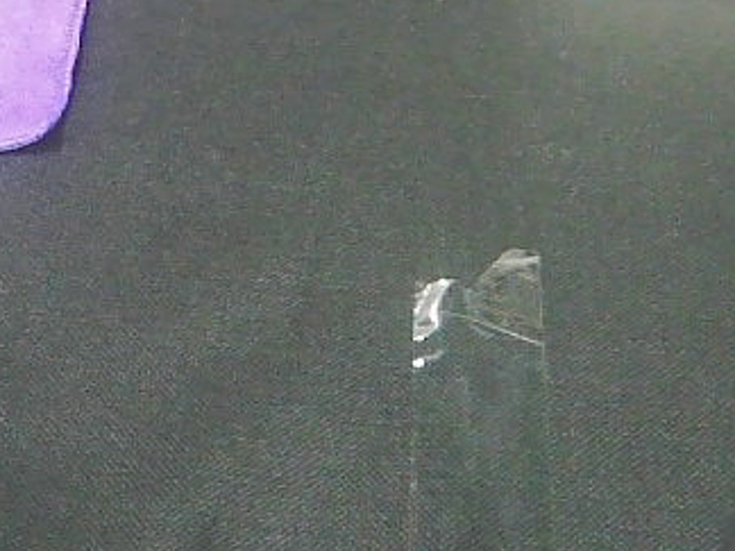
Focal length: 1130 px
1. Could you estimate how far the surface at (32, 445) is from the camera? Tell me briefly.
In camera coordinates, the surface at (32, 445) has a depth of 34.6 centimetres.
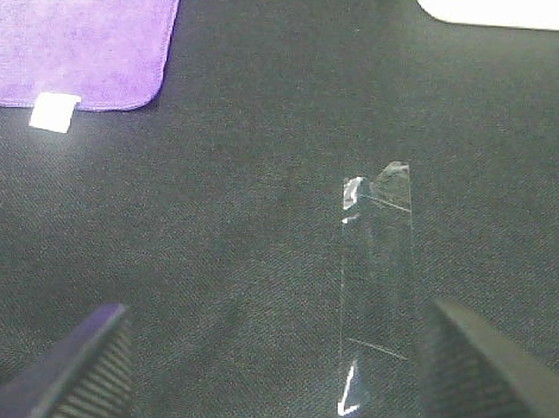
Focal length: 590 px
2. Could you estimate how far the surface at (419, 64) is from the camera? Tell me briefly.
In camera coordinates, the surface at (419, 64) has a depth of 44.3 centimetres.
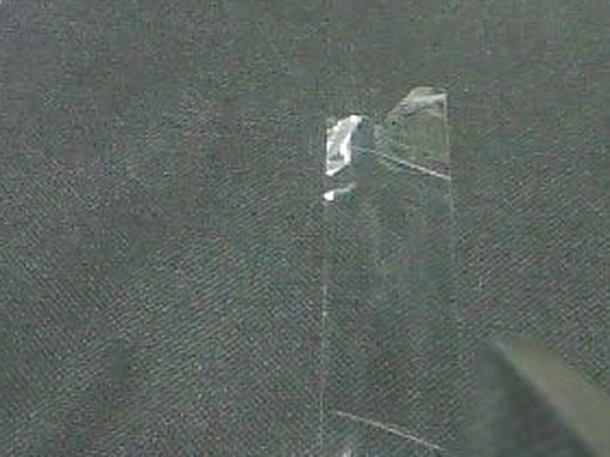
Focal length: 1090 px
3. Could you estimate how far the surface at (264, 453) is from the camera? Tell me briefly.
In camera coordinates, the surface at (264, 453) has a depth of 33.2 centimetres.
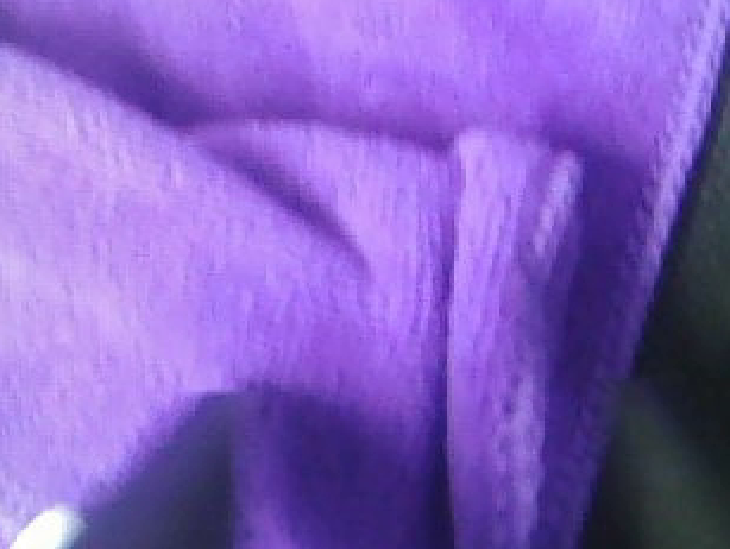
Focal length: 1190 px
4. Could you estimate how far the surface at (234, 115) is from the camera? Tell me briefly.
In camera coordinates, the surface at (234, 115) has a depth of 15.5 centimetres.
